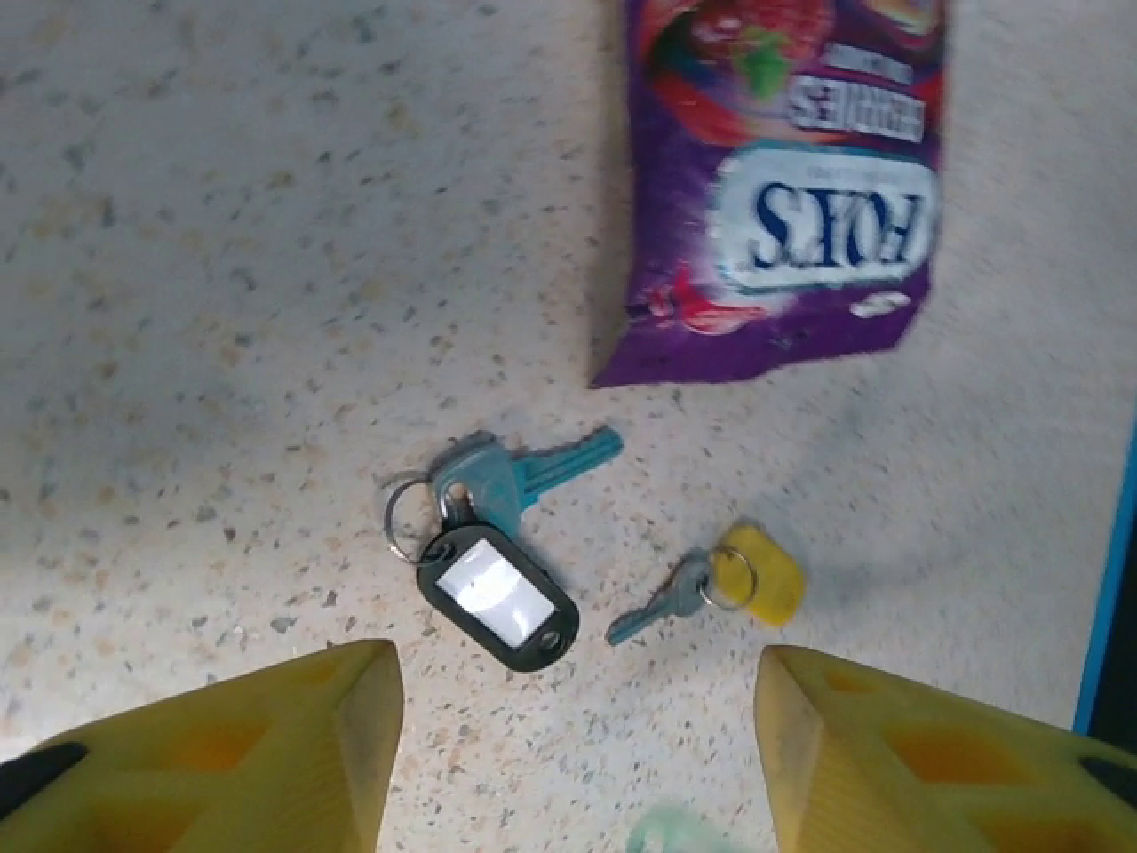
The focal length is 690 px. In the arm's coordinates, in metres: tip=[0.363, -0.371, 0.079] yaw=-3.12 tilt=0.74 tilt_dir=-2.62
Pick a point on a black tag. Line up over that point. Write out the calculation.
Black tag: pixel (498, 596)
Going straight down, the gripper lands at: (384, 556)
Offset right in the image ≈ 0.025 m
Offset up in the image ≈ -0.013 m
Image right, in the arm's axes = (cos(yaw), sin(yaw)) = (cos(-3.12), sin(-3.12)) = (-1.000, -0.022)
Image up, in the arm's axes = (-sin(yaw), cos(yaw)) = (0.022, -1.000)
Move = offset right * image right + offset up * image up = 0.025 * (-1.000, -0.022) + (-0.013) * (0.022, -1.000) = (-0.025, 0.012) m
Target = tip + move = (0.363, -0.371) + (-0.025, 0.012) = (0.338, -0.359) m
Length of the move = sqrt((-0.025)^2 + 0.012^2) = 0.028 m
Lined up before moving (within 0.02 m)? 0.028 >= 0.02, so no
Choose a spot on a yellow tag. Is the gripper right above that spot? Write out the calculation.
Yellow tag: pixel (755, 573)
Going straight down, the gripper lands at: (384, 556)
Offset right in the image ≈ 0.109 m
Offset up in the image ≈ -0.025 m
Image right, in the arm's axes = (cos(yaw), sin(yaw)) = (cos(-3.12), sin(-3.12)) = (-1.000, -0.022)
Image up, in the arm's axes = (-sin(yaw), cos(yaw)) = (0.022, -1.000)
Move = offset right * image right + offset up * image up = 0.109 * (-1.000, -0.022) + (-0.025) * (0.022, -1.000) = (-0.110, 0.023) m
Target = tip + move = (0.363, -0.371) + (-0.110, 0.023) = (0.253, -0.348) m
Length of the move = sqrt((-0.110)^2 + 0.023^2) = 0.112 m
Lined up (within 0.02 m)? 0.112 >= 0.02, so no
